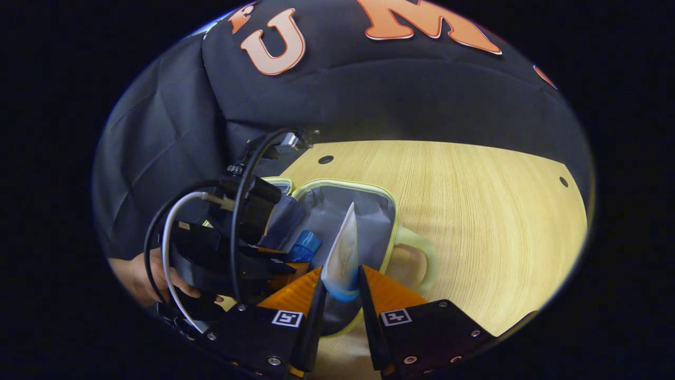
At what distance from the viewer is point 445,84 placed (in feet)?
0.91

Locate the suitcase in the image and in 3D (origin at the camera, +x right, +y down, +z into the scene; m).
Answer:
(369, 211), at (0.055, 0.035, 0.318)

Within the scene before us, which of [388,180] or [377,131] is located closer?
[388,180]

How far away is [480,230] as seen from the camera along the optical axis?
23.4cm

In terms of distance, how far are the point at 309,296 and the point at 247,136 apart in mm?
835

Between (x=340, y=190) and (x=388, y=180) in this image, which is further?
(x=388, y=180)

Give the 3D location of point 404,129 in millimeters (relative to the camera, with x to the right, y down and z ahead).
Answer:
(200, -230, 466)

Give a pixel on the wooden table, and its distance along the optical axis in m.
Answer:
(475, 211), 0.266 m

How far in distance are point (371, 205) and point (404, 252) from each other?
0.370 ft

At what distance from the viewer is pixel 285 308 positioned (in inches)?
2.87

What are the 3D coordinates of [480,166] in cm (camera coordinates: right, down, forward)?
(38.2, -8.9, 34.0)

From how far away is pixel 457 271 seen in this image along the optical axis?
20.1 centimetres

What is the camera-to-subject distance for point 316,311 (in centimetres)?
7.4

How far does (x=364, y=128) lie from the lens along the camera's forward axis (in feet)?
1.71

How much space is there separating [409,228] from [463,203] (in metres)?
0.14

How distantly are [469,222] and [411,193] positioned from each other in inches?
5.87

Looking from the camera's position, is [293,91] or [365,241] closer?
[365,241]

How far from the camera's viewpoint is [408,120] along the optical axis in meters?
0.43

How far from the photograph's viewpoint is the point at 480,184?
0.995ft
